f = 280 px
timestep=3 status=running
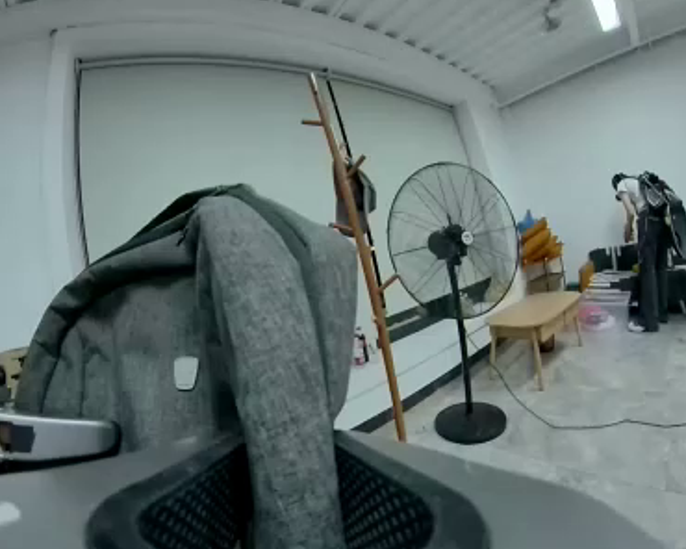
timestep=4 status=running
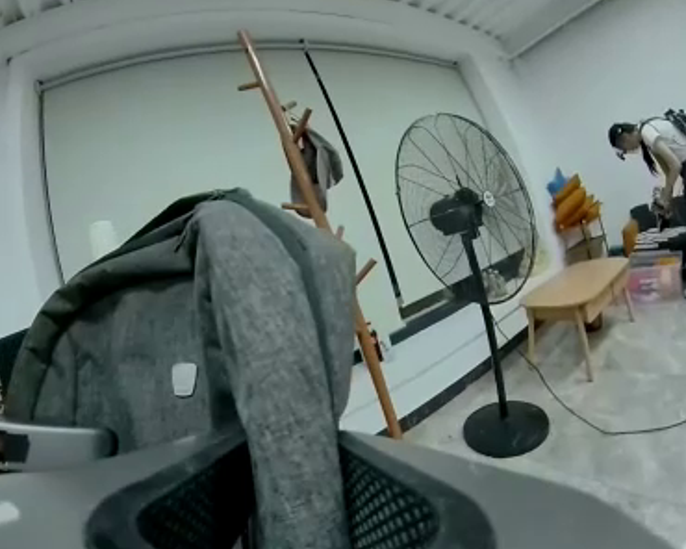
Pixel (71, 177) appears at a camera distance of 3 feet.
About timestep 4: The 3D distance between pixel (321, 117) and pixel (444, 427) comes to 7 feet.
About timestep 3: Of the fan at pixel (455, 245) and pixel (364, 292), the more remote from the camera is pixel (364, 292).
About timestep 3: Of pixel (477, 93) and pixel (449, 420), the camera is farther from pixel (477, 93).
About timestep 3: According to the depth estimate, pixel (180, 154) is 4 feet from the camera.
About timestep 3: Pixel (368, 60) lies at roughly 7 feet from the camera.
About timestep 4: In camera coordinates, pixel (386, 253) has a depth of 6 feet.
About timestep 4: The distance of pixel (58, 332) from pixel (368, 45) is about 9 feet.
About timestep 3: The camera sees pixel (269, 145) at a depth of 6 feet.
